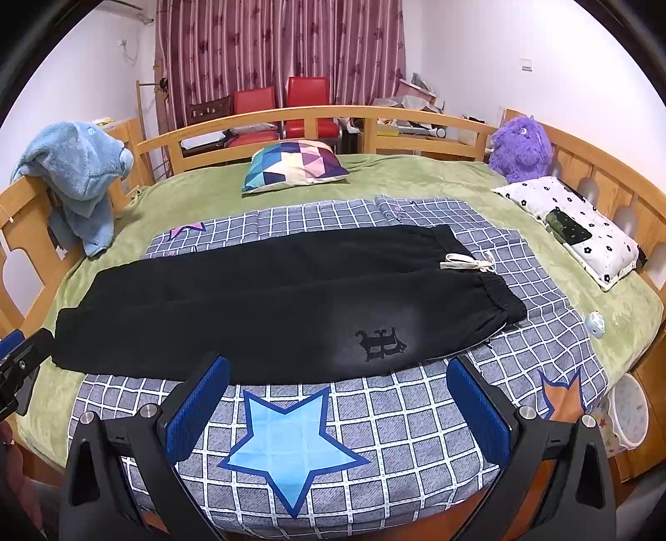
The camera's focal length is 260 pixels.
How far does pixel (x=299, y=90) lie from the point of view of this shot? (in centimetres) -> 169.1
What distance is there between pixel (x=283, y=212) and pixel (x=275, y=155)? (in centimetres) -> 30.9
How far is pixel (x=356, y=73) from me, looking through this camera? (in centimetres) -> 179.0
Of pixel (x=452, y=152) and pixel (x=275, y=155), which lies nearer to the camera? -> pixel (x=275, y=155)
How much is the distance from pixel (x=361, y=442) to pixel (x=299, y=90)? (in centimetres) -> 232.1
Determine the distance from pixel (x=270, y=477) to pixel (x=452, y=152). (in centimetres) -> 146.3
